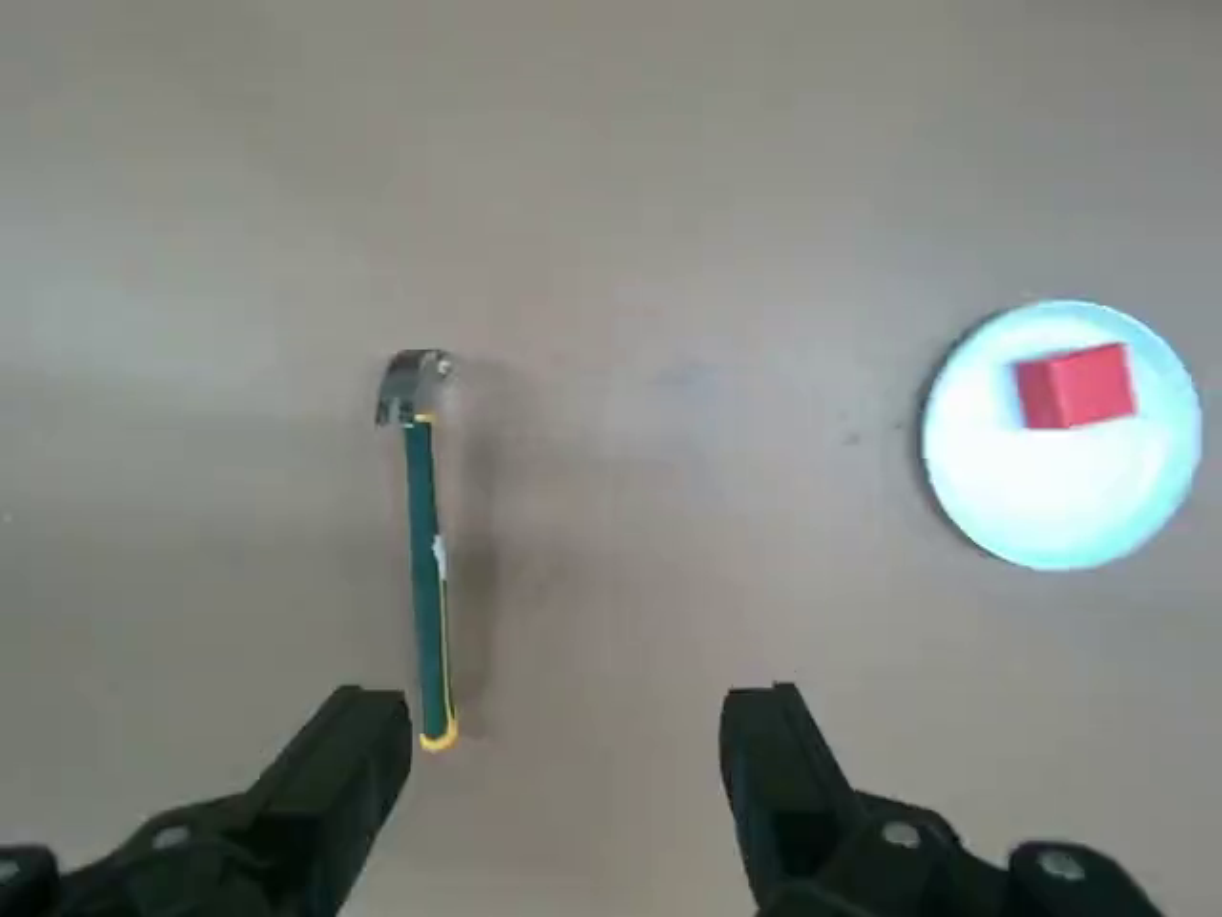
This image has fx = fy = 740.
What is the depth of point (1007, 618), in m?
0.53
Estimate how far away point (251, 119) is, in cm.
51.9
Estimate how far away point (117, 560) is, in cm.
54.6
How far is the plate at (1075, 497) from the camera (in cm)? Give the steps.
True size: about 18.5 cm
Edge pixels: (1061, 300), (1061, 568)
Size in pixels = 568 - 300 = 268 px
Depth = focal length * true size / size in pixels = 740 * 18.5 / 268 = 51.1 cm
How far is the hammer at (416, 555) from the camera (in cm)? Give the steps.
True size: about 24.0 cm
Edge pixels: (413, 350), (418, 678)
Size in pixels = sqrt((418 - 413)^2 + (678 - 350)^2) = 328 px
Depth = focal length * true size / size in pixels = 740 * 24.0 / 328 = 54.1 cm
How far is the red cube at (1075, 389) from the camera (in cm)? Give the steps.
True size: about 4.6 cm
Edge pixels: (1068, 352), (1083, 423)
Size in pixels = sqrt((1083 - 1068)^2 + (423 - 352)^2) = 73 px
Depth = focal length * true size / size in pixels = 740 * 4.6 / 73 = 46.6 cm
